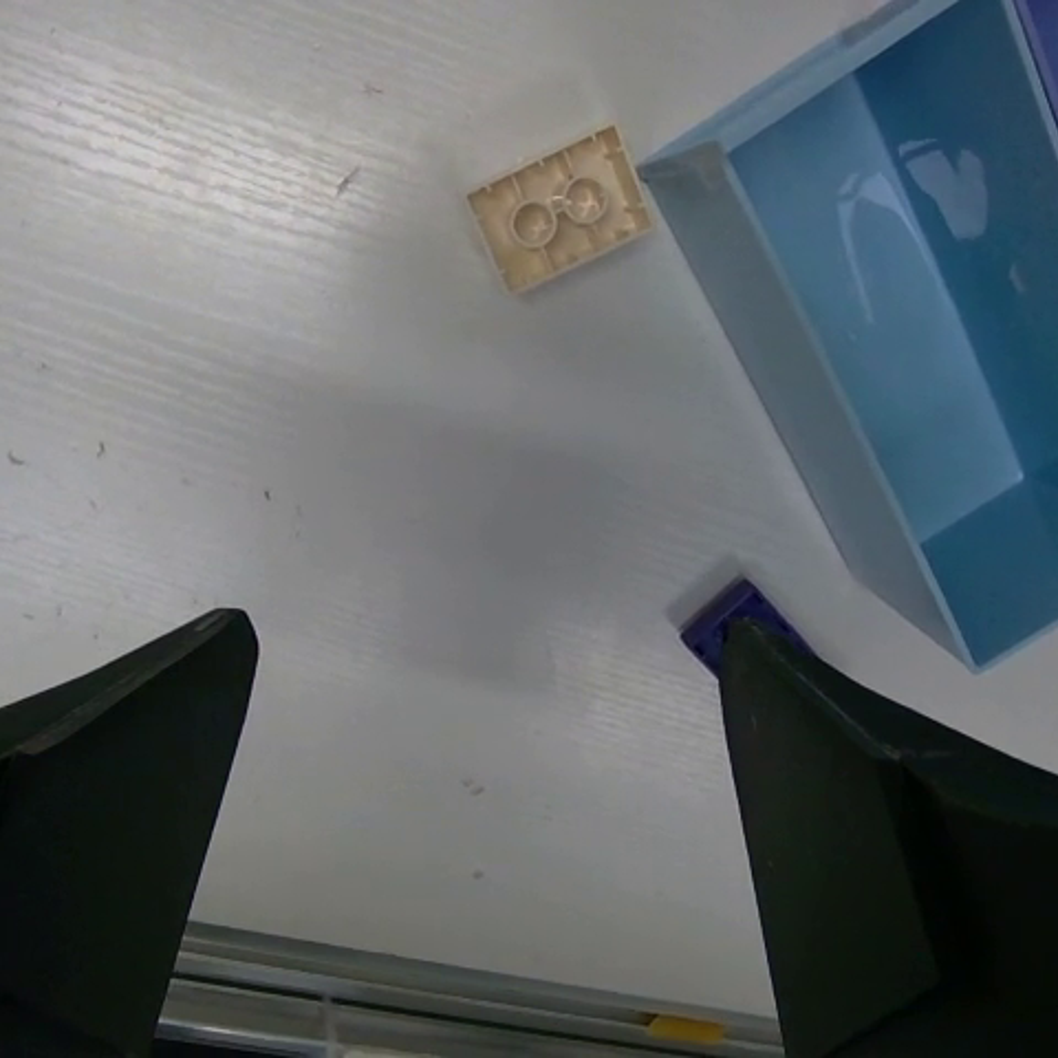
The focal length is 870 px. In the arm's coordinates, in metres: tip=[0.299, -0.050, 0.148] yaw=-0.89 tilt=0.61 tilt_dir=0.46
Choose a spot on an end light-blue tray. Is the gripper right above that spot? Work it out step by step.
End light-blue tray: at (876, 219)
Spot straight below the gripper: (431, 466)
Offset right in the picture ~ 0.141 m
Offset up in the picture ~ 0.077 m
Picture right, in the arm's axes = (cos(yaw), sin(yaw)) = (cos(-0.89), sin(-0.89)) = (0.629, -0.777)
Picture up, in the arm's axes = (-sin(yaw), cos(yaw)) = (0.777, 0.629)
Move = offset right * picture right + offset up * picture up = 0.141 * (0.629, -0.777) + 0.077 * (0.777, 0.629) = (0.149, -0.061) m
Goal = tip + move = (0.299, -0.050) + (0.149, -0.061) = (0.448, -0.111) m
Length of the move = sqrt(0.149**2 + (-0.061)**2) = 0.161 m
Lined up (within 0.02 m)? 0.161 >= 0.02, so no
